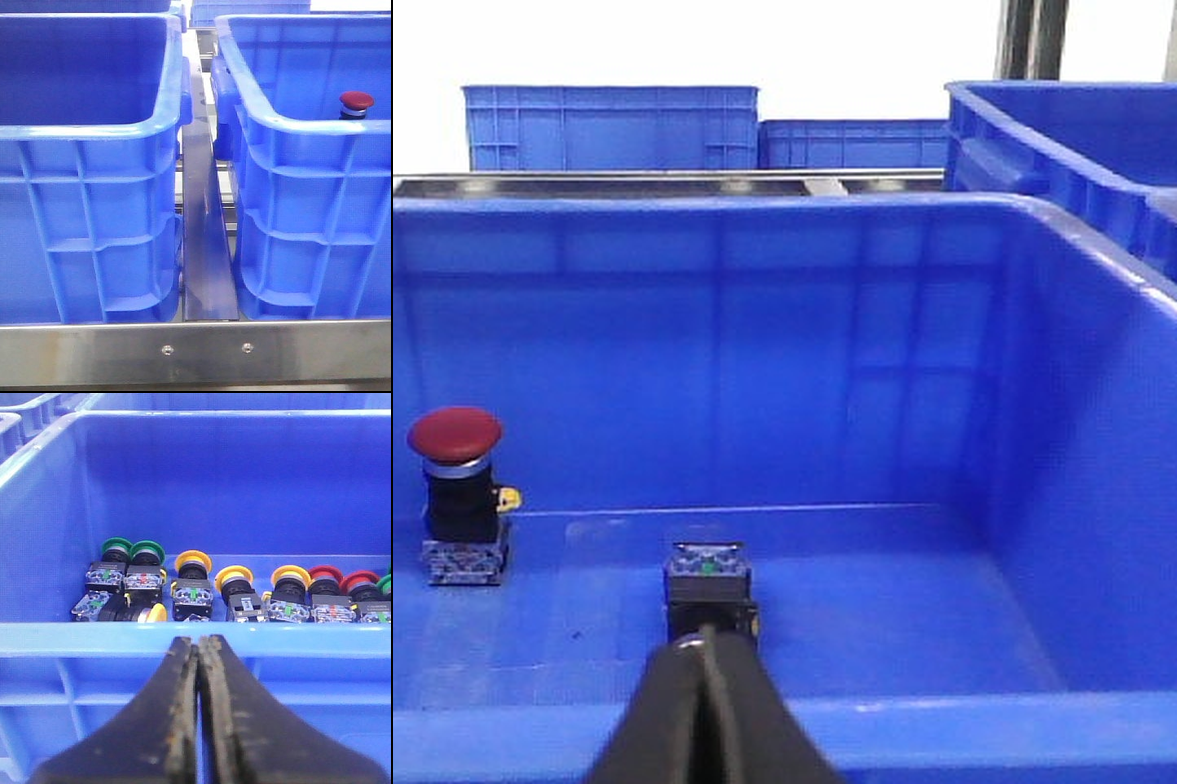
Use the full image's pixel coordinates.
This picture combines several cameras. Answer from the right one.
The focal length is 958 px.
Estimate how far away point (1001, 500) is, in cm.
43.2
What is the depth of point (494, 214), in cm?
40.0
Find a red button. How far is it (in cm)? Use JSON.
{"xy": [458, 436], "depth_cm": 39.6}
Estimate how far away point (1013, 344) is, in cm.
41.7
